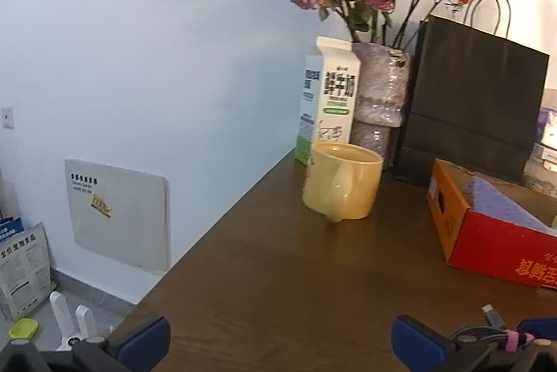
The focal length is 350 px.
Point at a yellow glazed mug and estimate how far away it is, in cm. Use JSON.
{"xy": [342, 181], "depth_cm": 37.1}
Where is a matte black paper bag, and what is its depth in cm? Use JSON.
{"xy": [476, 84], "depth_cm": 52.2}
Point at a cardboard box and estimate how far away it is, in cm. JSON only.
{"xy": [479, 242], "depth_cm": 33.3}
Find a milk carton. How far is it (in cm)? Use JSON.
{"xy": [331, 72], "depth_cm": 52.7}
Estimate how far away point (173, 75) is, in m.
0.777
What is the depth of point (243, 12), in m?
0.670
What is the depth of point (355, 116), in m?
0.599
